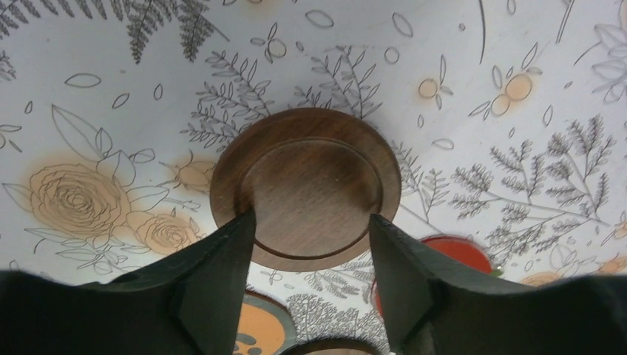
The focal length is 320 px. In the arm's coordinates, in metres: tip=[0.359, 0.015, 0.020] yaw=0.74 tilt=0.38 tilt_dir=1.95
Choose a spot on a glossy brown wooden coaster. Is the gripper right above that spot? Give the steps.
Glossy brown wooden coaster: at (307, 168)
Going straight down, the gripper lands at: (309, 216)
Gap right in the image ≈ 0.000 m
Gap up in the image ≈ 0.026 m
Image right, in the arm's axes = (cos(yaw), sin(yaw)) = (cos(0.74), sin(0.74)) = (0.738, 0.674)
Image up, in the arm's axes = (-sin(yaw), cos(yaw)) = (-0.674, 0.738)
Move = gap right * image right + gap up * image up = 0.000 * (0.738, 0.674) + 0.026 * (-0.674, 0.738) = (-0.018, 0.019) m
New position = tip + move = (0.359, 0.015) + (-0.018, 0.019) = (0.341, 0.034) m
Distance to move = sqrt((-0.018)^2 + 0.019^2) = 0.026 m
Lined up (within 0.02 m)? 0.026 >= 0.02, so no
